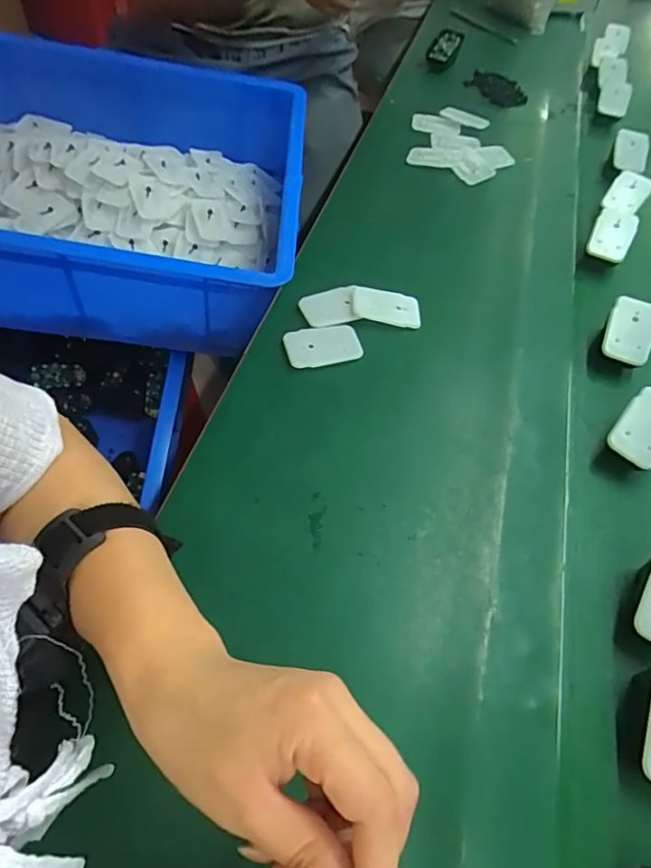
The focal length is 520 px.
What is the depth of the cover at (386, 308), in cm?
51.5
